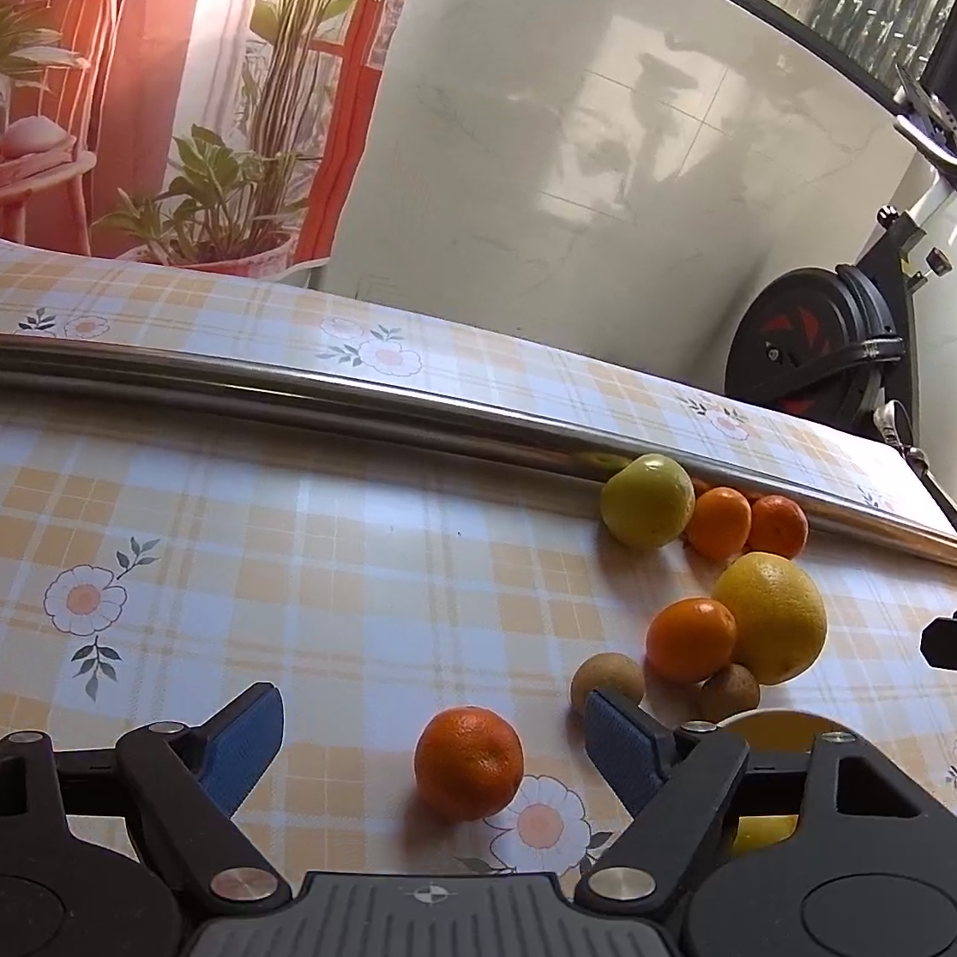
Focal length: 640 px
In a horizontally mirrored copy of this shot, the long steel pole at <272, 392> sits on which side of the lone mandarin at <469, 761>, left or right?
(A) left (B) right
B

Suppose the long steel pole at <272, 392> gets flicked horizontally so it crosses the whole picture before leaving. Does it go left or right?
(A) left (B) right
B

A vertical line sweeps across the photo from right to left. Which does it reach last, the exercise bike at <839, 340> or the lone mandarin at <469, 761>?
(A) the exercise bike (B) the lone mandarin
B

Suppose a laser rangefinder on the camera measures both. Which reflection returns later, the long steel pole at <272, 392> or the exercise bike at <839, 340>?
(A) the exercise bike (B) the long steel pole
A

